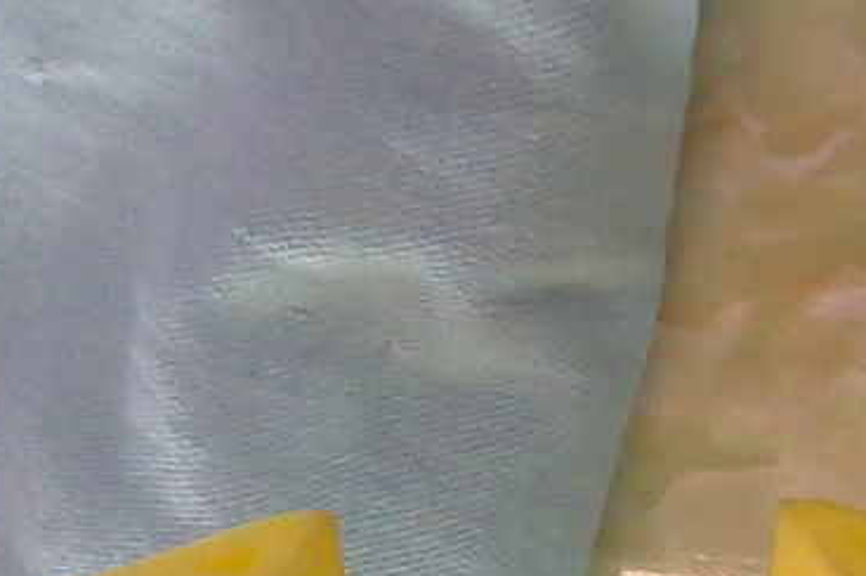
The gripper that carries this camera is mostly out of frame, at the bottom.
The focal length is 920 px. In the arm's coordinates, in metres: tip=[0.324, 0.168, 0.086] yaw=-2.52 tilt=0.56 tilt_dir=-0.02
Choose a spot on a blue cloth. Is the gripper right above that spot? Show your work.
Blue cloth: pixel (204, 213)
Going straight down, the gripper lands at: (745, 354)
Offset right in the image ≈ -0.099 m
Offset up in the image ≈ 0.024 m
Image right, in the arm's axes = (cos(yaw), sin(yaw)) = (cos(-2.52), sin(-2.52)) = (-0.813, -0.582)
Image up, in the arm's axes = (-sin(yaw), cos(yaw)) = (0.582, -0.813)
Move = offset right × image right + offset up × image up = -0.099 × (-0.813, -0.582) + 0.024 × (0.582, -0.813) = (0.094, 0.038) m
Target = tip + move = (0.324, 0.168) + (0.094, 0.038) = (0.418, 0.206) m
Distance to move = √(0.094² + 0.038²) = 0.101 m
Lined up (within 0.02 m)? 0.101 ≥ 0.02, so no
